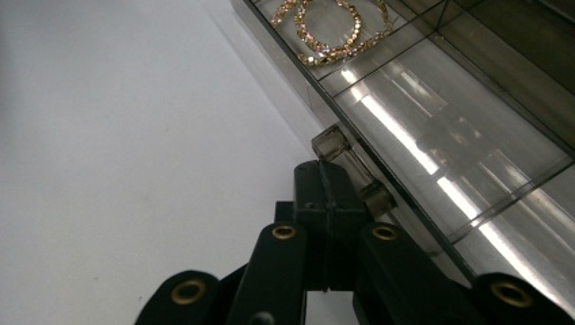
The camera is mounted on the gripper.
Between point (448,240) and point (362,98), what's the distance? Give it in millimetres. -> About 65 millimetres
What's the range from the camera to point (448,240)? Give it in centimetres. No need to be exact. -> About 10 centimetres
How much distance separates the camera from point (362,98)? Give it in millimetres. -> About 128 millimetres
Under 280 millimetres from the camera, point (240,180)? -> Yep
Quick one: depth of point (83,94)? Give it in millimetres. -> About 159 millimetres
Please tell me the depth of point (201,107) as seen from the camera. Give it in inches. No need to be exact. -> About 6 inches
